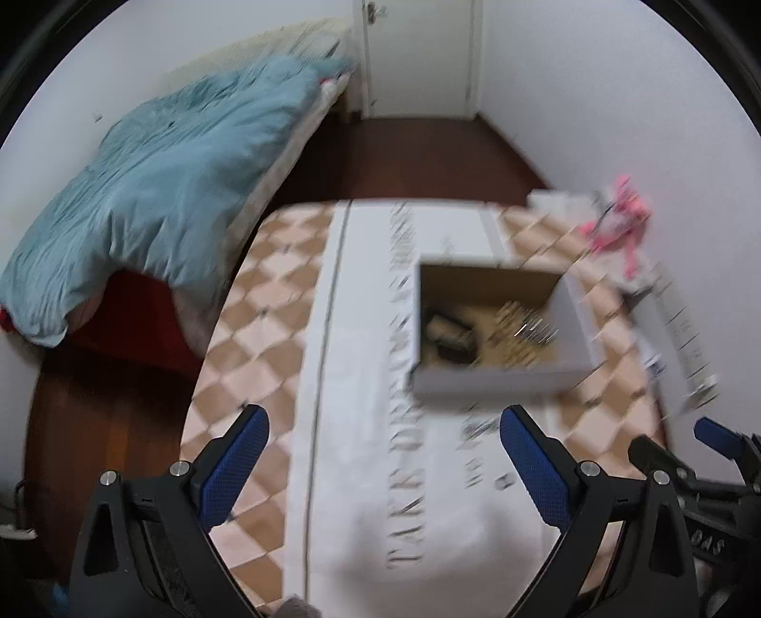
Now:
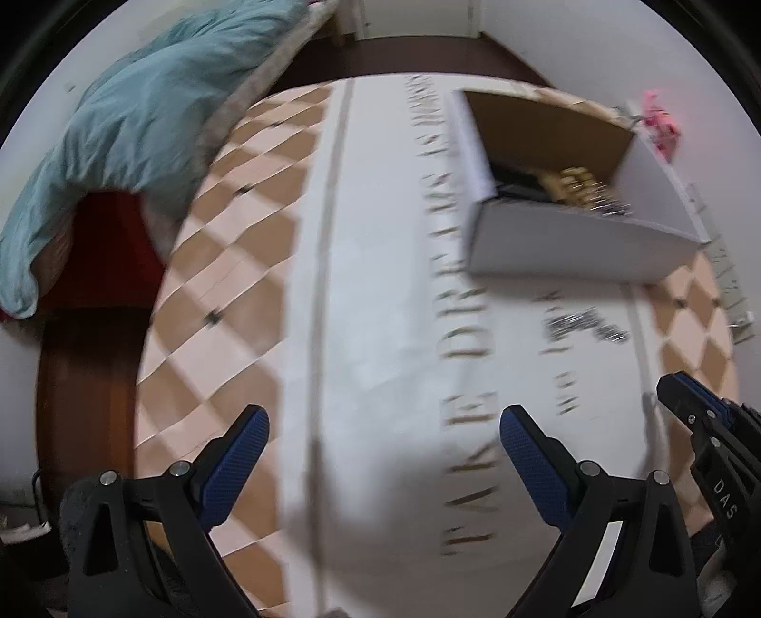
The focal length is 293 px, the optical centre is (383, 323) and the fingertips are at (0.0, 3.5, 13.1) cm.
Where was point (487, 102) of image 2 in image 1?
[437, 272]
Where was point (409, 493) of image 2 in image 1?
[366, 526]
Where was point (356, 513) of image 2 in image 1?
[334, 538]
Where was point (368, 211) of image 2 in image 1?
[351, 347]
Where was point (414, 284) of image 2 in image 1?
[377, 401]
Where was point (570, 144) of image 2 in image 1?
[505, 289]
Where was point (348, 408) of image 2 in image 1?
[332, 473]
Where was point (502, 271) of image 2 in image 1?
[434, 395]
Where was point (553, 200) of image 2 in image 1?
[479, 344]
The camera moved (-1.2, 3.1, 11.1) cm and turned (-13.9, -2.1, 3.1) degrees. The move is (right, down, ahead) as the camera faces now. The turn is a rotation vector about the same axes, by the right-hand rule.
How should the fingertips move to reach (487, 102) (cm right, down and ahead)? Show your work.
Same point in image 1: (437, 272)
Lens distortion: too large to triangulate
Depth ≈ 15.7 cm
Right of the camera ≈ 7.6 cm
Down from the camera ≈ -16.0 cm
From the fingertips = (right, down, depth) - fingertips = (7.6, -16.0, 15.7) - (0.0, 3.5, 13.1) = (7.6, -19.5, 2.6) cm
Between the fingers? no
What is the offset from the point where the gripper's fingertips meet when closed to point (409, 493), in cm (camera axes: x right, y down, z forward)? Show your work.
Same point in image 1: (366, 526)
Lens distortion: too large to triangulate
Depth ≈ 13.9 cm
Right of the camera ≈ 1.4 cm
Down from the camera ≈ 9.2 cm
From the fingertips = (right, down, depth) - fingertips = (1.4, 9.2, 13.9) - (0.0, 3.5, 13.1) = (1.4, 5.7, 0.8) cm
Between the fingers? no
